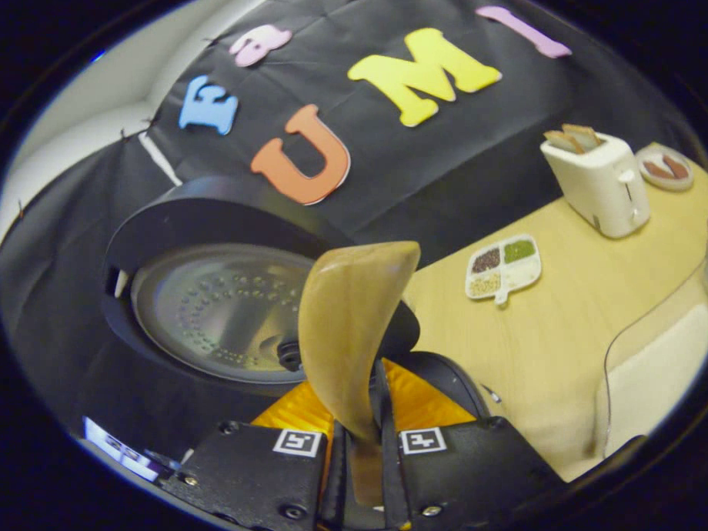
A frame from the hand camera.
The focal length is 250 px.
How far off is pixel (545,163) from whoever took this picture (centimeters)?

46.3cm

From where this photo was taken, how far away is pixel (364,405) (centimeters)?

8.4cm

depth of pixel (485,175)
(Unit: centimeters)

56.1cm

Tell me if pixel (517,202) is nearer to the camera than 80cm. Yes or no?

yes

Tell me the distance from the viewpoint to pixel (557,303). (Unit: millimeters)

281mm

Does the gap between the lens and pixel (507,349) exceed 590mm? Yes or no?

no

